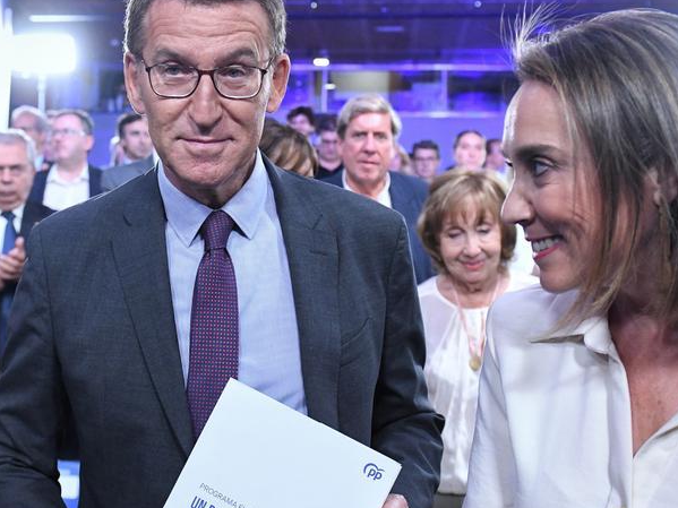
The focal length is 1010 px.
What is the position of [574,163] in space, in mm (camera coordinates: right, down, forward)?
(269, -103, 1176)

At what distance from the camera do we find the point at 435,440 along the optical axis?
158 cm

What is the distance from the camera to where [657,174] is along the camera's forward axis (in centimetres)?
117

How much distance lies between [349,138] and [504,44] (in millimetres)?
2973

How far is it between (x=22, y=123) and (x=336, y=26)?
613 centimetres

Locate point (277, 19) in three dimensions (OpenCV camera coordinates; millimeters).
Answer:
(-92, -348, 1521)

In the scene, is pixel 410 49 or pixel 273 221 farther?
pixel 410 49

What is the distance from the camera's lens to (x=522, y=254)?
4.38 metres

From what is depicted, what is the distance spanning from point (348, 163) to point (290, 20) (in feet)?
25.2

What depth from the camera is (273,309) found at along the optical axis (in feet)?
4.83

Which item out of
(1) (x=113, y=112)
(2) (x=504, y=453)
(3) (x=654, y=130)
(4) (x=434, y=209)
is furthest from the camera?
(1) (x=113, y=112)

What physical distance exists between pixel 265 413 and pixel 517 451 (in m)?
0.33

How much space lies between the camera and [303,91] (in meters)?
13.1

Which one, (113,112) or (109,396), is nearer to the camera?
(109,396)

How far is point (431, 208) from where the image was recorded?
11.1ft

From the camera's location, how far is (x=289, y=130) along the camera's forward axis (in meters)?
3.66

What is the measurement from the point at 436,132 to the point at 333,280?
12021 millimetres

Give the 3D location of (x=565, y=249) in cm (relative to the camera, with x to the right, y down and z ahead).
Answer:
(27, 0, 121)

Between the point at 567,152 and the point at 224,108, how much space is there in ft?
1.63

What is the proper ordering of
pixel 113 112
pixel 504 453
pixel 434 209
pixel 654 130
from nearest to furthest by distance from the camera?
pixel 654 130, pixel 504 453, pixel 434 209, pixel 113 112

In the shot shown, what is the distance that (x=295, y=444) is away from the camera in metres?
1.25

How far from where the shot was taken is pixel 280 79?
1.59 meters

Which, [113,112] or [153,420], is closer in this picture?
[153,420]
